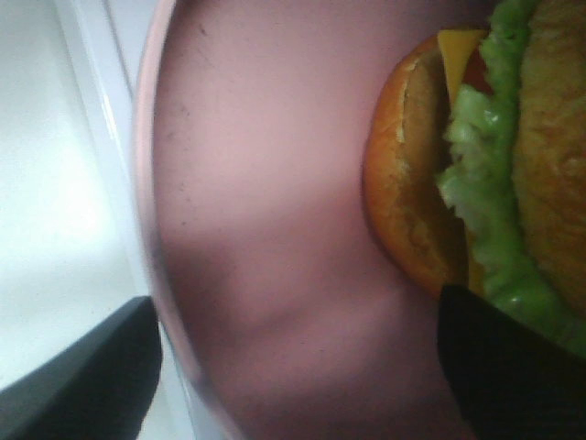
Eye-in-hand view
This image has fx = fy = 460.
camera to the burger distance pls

approximately 13.1cm

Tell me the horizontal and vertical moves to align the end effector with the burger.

right by 5.2cm and up by 3.8cm

